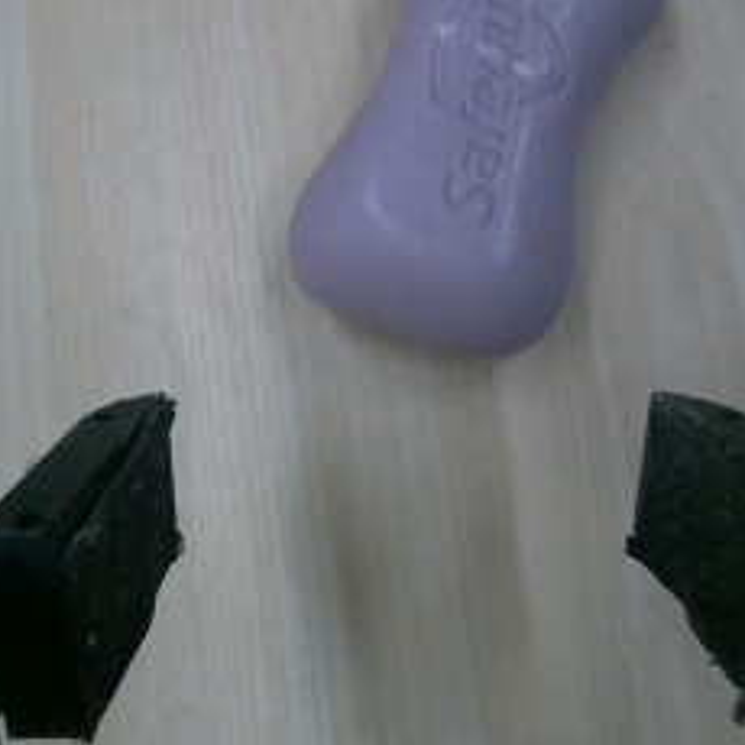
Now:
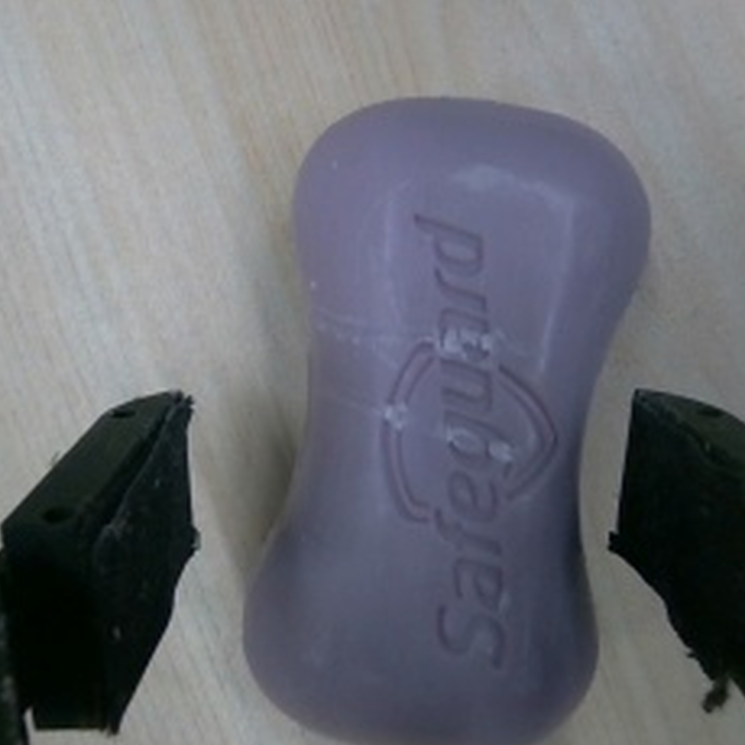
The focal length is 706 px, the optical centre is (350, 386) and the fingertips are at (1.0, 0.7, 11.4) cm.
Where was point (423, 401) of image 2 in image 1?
[469, 24]
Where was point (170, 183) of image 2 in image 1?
out of view
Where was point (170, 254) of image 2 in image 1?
out of view
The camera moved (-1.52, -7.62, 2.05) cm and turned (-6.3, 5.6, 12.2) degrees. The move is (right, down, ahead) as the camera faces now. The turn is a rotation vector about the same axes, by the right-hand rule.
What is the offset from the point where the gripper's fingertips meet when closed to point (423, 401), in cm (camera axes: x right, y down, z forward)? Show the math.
In image 1: (469, 24)
Lens distortion: small
Without the rotation = (469, 24) rotated by (6.3, -5.6, -12.2) degrees = (313, -88)
Parallax in y = -88 - 401 = -489 px
Pixels from centre = -88 - 386 = -474 px
Depth = (focal length * move down - pixels from centre * move ahead) / parallax = (706 * (-7.62) - (-474) * 2.05) / (-489) = (-5379.72 - (-971.7)) / (-489) = -4408.02 / (-489) = 9.0 cm
Right of the camera = (x - centre x) * depth / focal length = (423 - 350) * 9.0 / 706 = 0.9 cm
Down from the camera = (y - centre y) * depth / focal length = (401 - 386) * 9.0 / 706 = 0.2 cm
Offset = (right, down, depth) - fingertips = (0.9, 0.2, 9.0) - (1.0, 0.7, 11.4) = (-0.1, -0.5, -2.4) cm
Would closing now pinch that exact spot? maybe
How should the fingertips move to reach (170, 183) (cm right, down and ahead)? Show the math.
In image 1: out of view, so can't triangulate
Depth by eye ≈ 12.5 cm
Right of the camera = (x - centre x) * depth / focal length = (170 - 350) * 12.5 / 706 = -3.2 cm
Down from the camera = (y - centre y) * depth / focal length = (183 - 386) * 12.5 / 706 = -3.6 cm
Offset = (right, down, depth) - fingertips = (-3.2, -3.6, 12.5) - (1.0, 0.7, 11.4) = (-4.2, -4.3, 1.1) cm
Would closing now pinch that exact spot? no
